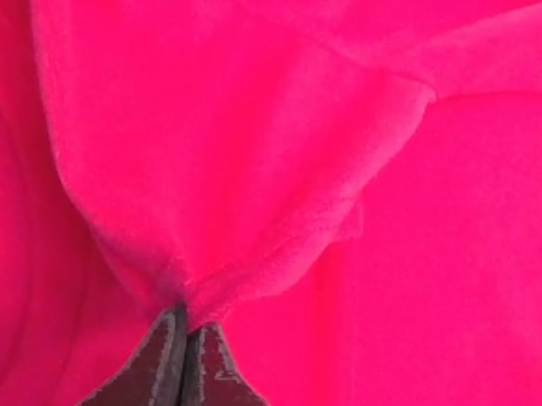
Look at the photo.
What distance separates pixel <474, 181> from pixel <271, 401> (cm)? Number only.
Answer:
14.8
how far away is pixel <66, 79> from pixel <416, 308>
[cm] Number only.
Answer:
19.2
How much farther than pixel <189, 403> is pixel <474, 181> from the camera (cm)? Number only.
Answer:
26.4
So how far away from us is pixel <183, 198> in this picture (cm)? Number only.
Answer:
27.1
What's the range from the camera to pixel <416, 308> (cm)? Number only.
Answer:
34.5
